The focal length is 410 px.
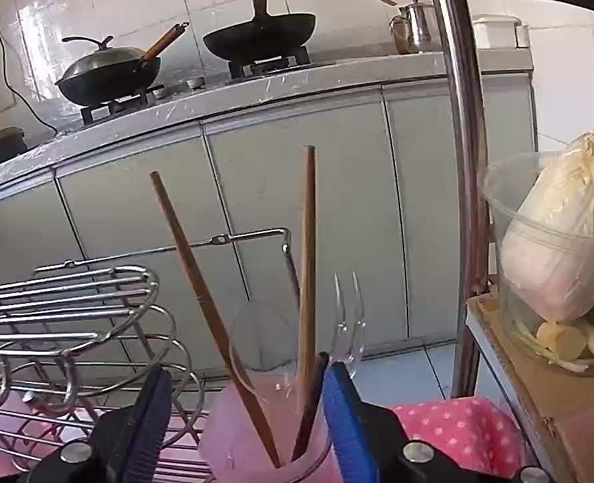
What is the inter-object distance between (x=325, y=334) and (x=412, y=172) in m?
0.476

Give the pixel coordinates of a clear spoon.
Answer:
[266,336]

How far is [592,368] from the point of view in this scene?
0.297m

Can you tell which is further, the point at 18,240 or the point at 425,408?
the point at 18,240

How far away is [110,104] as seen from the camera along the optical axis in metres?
1.083

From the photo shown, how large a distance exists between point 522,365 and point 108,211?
90.2cm

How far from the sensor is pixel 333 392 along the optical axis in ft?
0.365

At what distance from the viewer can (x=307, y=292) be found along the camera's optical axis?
0.566ft

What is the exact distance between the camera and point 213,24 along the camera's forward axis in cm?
124.8

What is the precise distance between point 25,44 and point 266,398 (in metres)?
1.680

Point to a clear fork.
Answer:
(345,349)

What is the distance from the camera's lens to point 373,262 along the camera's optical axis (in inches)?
38.77

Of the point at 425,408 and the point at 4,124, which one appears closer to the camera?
the point at 425,408

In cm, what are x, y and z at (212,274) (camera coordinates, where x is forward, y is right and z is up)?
(98.6, -20.5, -8.1)

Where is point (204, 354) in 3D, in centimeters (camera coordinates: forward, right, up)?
(108.8, -25.5, -31.4)

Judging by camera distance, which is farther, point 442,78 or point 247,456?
point 442,78

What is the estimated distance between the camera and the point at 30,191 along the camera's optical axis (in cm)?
88.1

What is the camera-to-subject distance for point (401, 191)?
0.912m

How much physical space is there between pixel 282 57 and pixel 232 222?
487mm

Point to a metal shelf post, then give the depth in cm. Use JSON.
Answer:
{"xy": [471, 96], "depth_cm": 38.3}
